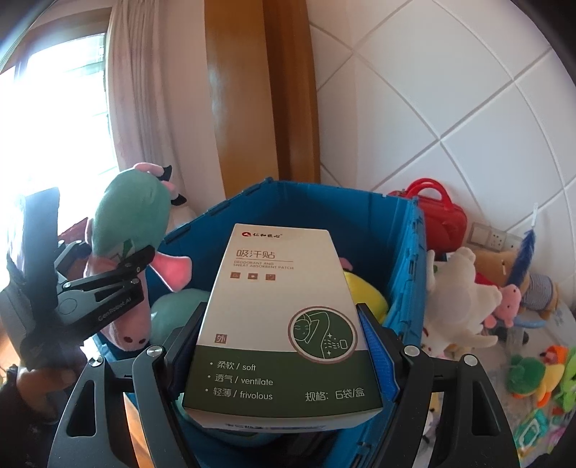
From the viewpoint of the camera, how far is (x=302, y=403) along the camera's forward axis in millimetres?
68

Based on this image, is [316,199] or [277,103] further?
[277,103]

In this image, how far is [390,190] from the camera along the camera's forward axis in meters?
0.722

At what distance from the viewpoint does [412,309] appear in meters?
0.192

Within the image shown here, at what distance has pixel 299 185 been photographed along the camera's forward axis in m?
0.578

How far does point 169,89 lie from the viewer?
98.8 cm

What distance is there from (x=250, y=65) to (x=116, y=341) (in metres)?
0.829

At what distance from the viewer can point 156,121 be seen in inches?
40.16

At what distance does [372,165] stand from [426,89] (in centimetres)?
35.3

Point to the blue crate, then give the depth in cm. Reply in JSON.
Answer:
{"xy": [317, 209], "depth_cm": 58.2}

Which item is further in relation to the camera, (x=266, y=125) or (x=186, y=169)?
(x=186, y=169)

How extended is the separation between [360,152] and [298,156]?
0.742 ft

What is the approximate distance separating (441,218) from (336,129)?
0.472 metres

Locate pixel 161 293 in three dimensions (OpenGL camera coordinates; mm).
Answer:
(-219, -84, -350)

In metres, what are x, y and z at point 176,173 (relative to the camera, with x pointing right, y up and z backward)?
(-0.709, 0.477, -1.283)

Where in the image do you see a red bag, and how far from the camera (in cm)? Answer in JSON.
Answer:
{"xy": [439, 216], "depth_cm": 53.9}

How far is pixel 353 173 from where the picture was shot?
768mm

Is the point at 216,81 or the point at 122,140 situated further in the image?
the point at 122,140

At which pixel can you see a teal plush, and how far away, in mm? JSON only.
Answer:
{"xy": [176, 306], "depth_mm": 273}

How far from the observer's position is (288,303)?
0.111m
